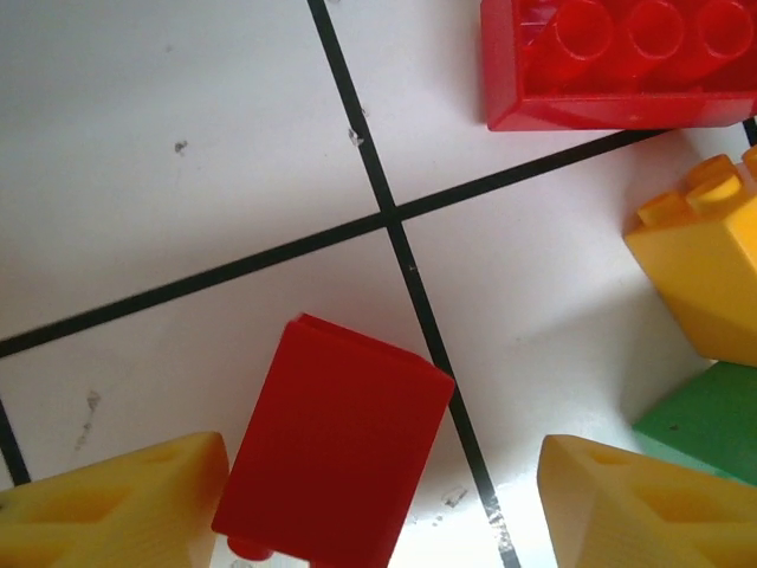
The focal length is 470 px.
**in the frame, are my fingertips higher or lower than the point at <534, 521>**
Higher.

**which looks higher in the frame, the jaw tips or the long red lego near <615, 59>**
The long red lego near <615, 59>.

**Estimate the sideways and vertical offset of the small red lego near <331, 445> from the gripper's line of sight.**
9 millimeters to the left / 11 millimeters up.

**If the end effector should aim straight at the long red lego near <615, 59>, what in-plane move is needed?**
48 millimeters to the right / 72 millimeters up.

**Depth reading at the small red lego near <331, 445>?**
81 millimeters.

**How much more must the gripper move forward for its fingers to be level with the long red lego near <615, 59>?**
38 millimeters.

